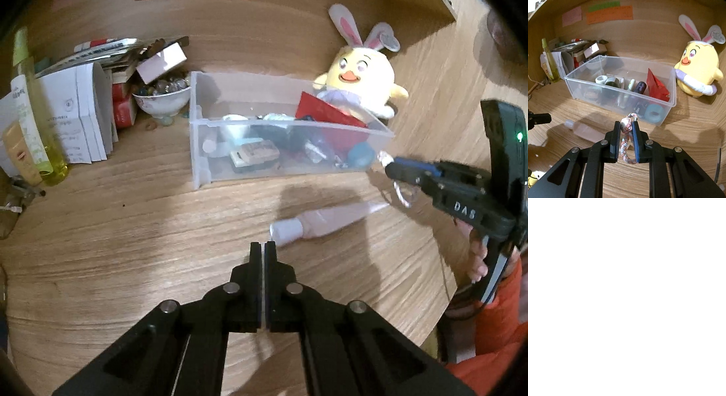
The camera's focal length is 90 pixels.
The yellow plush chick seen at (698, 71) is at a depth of 18 cm.
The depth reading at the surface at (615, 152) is 7 cm.
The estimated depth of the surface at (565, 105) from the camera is 23 cm.
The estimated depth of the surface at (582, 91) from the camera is 21 cm.
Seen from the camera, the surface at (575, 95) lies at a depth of 24 cm.
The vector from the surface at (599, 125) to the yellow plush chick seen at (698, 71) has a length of 27 cm.
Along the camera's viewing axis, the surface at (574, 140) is 16 cm out.
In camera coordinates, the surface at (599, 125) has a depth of 19 cm.
